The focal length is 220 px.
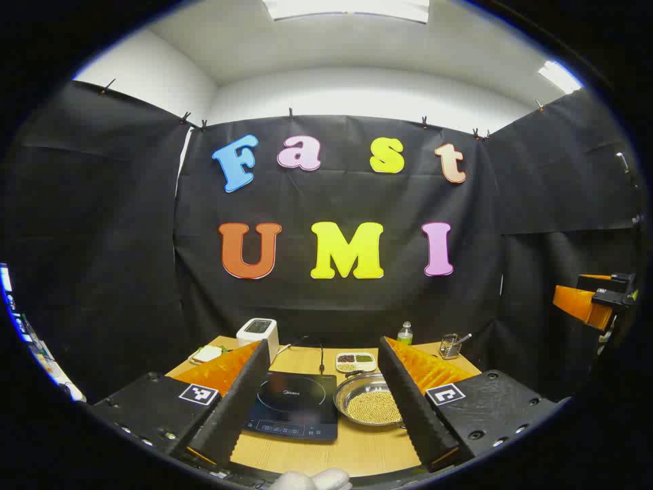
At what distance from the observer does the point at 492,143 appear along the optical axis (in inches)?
34.76

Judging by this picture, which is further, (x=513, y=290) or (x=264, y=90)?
(x=264, y=90)

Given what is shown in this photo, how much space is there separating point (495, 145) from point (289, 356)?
1.642 metres

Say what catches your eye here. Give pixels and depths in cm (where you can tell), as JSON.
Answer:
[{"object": "induction cooktop", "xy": [296, 405], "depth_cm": 40.3}, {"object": "table", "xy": [365, 449]}, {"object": "little green bottle", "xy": [405, 333], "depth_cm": 68.2}, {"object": "pot", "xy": [370, 400], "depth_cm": 40.0}]

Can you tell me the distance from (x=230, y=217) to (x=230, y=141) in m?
0.490

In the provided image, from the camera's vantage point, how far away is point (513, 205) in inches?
31.59

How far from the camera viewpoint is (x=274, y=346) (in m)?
0.750

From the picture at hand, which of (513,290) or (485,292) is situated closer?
(513,290)

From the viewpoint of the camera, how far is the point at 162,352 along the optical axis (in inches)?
27.74

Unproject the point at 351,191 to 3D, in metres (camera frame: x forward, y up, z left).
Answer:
(0.954, 0.275, -0.112)

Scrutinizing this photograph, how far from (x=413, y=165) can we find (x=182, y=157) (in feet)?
4.116

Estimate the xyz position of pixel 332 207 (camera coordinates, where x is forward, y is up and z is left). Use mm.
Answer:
(950, 190, -25)

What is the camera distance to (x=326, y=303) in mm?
926

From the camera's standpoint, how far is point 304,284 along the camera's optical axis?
92.9 centimetres

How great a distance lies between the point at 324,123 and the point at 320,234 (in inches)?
26.21

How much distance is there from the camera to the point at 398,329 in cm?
92.1

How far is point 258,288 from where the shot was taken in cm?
92.5
